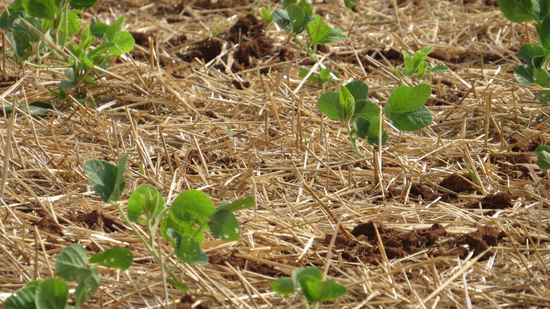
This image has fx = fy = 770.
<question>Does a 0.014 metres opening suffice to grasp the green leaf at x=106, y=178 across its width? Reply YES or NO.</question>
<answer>NO</answer>
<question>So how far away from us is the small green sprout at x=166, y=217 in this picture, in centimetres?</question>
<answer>It's 74.4 centimetres away.</answer>
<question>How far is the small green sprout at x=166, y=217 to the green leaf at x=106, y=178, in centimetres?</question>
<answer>I get 7.4 centimetres.</answer>
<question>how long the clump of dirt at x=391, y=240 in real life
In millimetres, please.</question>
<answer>Around 123 millimetres, longest side.</answer>
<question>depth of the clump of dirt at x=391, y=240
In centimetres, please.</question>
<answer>I'd say 77.6 centimetres.</answer>
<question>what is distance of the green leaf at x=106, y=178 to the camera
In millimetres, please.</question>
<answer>Roughly 705 millimetres.</answer>
